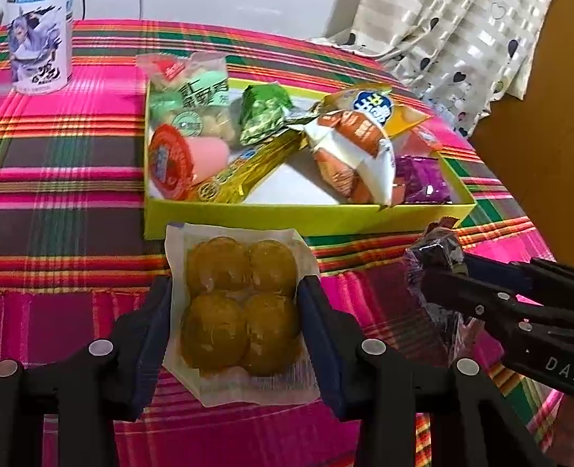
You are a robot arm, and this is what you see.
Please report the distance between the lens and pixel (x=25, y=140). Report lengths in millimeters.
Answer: about 185 millimeters
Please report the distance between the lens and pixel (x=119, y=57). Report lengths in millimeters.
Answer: about 309 millimeters
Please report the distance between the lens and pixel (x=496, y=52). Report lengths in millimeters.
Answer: about 751 millimeters
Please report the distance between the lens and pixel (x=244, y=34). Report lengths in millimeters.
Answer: about 482 millimeters
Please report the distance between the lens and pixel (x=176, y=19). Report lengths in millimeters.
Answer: about 588 millimeters
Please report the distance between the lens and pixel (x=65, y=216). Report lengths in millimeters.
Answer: about 164 millimeters
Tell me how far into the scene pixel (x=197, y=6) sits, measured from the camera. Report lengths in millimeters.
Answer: about 582 millimeters
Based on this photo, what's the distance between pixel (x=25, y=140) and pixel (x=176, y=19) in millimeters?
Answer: about 575 millimeters
